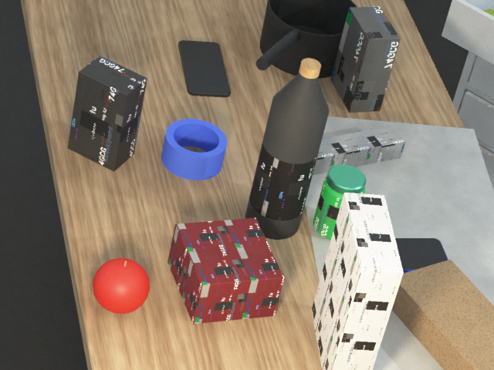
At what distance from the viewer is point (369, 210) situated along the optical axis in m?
2.397

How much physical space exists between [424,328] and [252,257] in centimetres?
27.8

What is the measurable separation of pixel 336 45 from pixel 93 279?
2.518ft

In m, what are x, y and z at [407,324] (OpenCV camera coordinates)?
(0.243, 0.212, 2.570)

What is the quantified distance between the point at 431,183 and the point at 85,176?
0.589m

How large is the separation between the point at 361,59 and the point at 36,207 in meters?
0.952

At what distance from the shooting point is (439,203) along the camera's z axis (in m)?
2.824

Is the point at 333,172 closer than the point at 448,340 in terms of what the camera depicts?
No

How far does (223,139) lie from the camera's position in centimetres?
277.8

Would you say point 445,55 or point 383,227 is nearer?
point 383,227

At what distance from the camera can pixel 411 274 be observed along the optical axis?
2.586 metres

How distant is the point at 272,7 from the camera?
3097mm

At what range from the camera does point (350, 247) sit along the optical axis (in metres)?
2.362

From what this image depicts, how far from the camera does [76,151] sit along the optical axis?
275.5cm

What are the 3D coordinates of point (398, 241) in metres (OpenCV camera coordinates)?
(0.243, 0.091, 2.715)

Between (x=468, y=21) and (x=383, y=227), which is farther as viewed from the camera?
(x=468, y=21)

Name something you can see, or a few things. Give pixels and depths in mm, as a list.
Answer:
- phone [204,68]: 2992 mm
- box [356,284]: 2312 mm

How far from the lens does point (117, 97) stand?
104.43 inches
